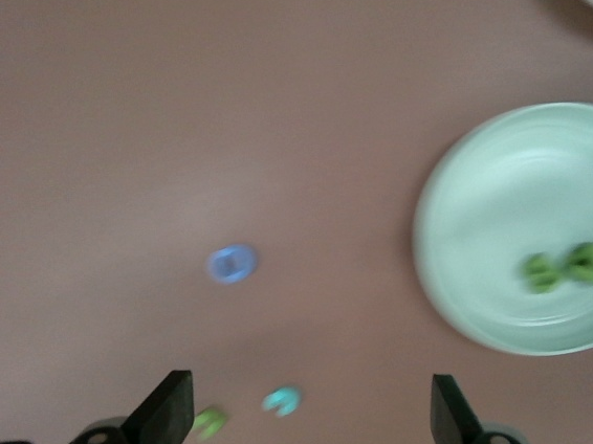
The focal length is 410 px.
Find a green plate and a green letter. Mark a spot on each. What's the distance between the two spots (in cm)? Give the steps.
Green plate: at (502, 182), depth ≈ 31.5 cm
Green letter: at (210, 422), depth ≈ 37.0 cm
Offset in the image plane ≈ 32.4 cm
Depth offset = 37.0 - 31.5 = 5.5 cm
Straight-line distance = √(offset in the image plane² + depth offset²) = √(32.4² + 5.5²) = 32.9 cm
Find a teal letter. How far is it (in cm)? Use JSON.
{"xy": [280, 402], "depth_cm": 36.3}
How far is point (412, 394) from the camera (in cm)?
35.3
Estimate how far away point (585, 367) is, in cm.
34.0
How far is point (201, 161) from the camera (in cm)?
33.0
